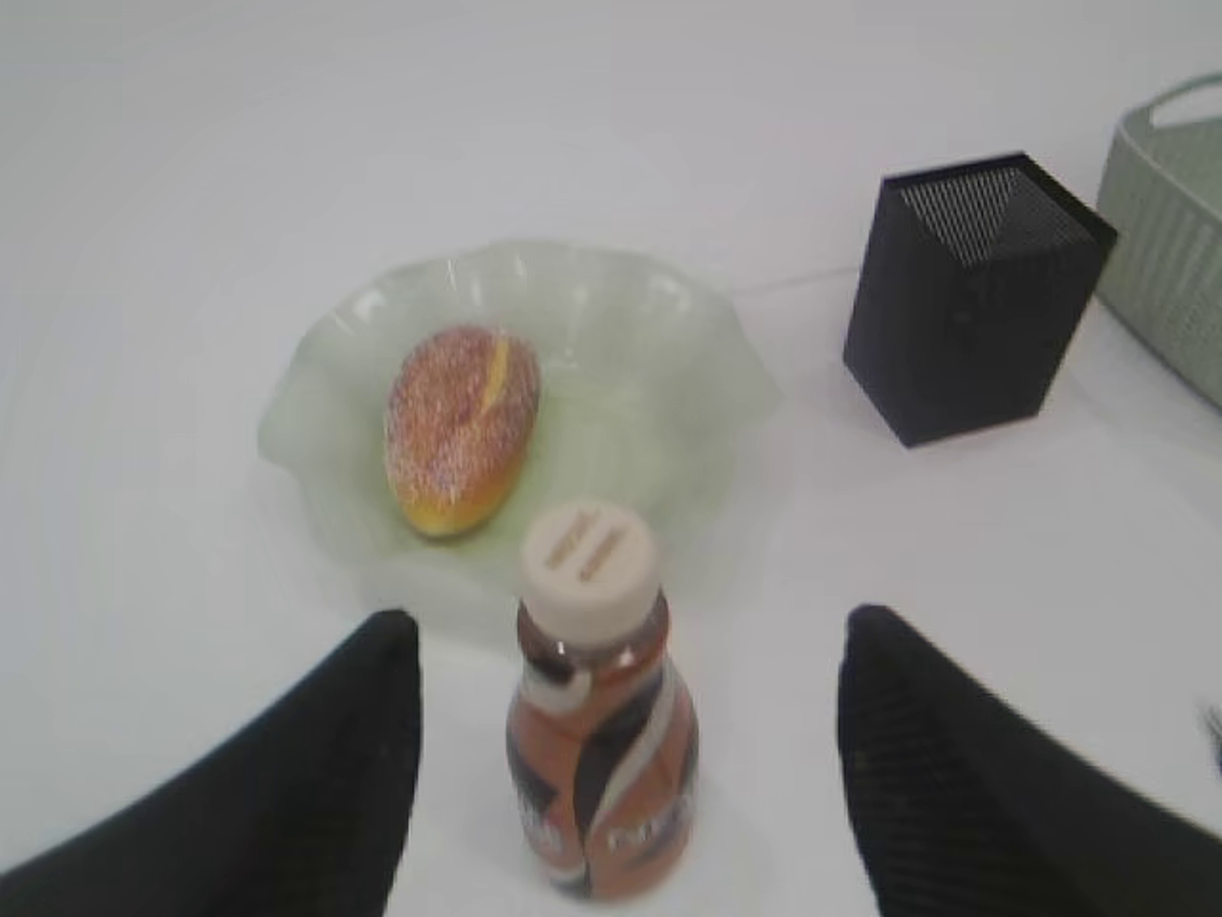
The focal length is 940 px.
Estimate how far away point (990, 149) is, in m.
0.626
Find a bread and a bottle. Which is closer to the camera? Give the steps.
Bread: pixel (464, 400), depth ≈ 39.5 cm
Bottle: pixel (604, 736), depth ≈ 23.6 cm
Depths: 23.6 < 39.5
Answer: bottle
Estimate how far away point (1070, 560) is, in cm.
40.0
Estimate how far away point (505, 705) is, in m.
0.360
